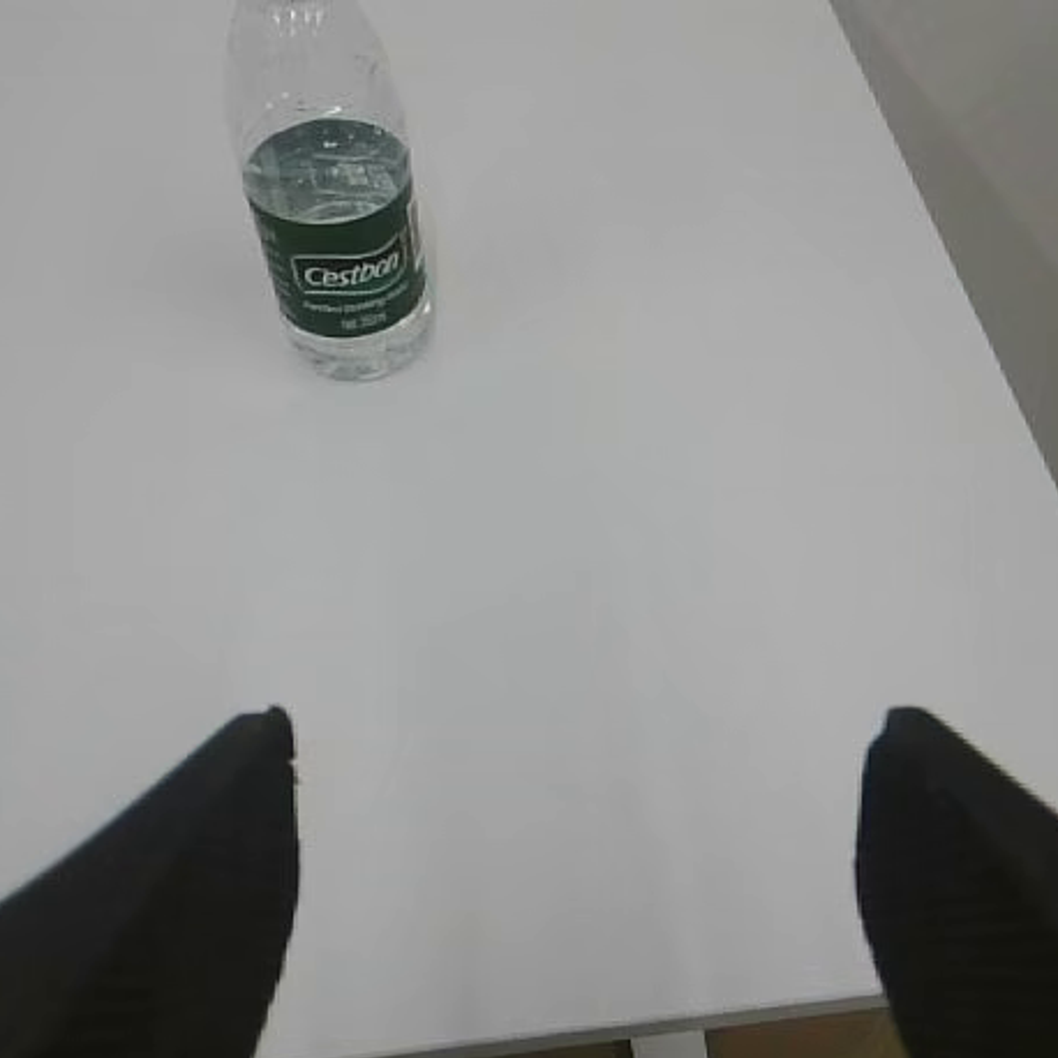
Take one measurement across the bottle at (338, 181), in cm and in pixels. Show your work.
Actual size ≈ 5.5 cm
Opposite edges: (249, 200), (412, 167)
Apparent size = √((412 - 249)² + (200 - 167)²) = 166 px
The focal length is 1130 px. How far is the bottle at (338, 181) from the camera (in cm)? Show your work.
Depth = focal length × actual size / apparent size = 1130 × 5.5 / 166 = 37.4 cm
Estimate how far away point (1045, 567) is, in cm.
38.9
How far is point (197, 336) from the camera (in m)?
0.456
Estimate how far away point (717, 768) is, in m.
0.343
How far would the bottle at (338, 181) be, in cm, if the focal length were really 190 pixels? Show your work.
Depth = focal length × actual size / apparent size = 190 × 5.5 / 166 = 6.3 cm
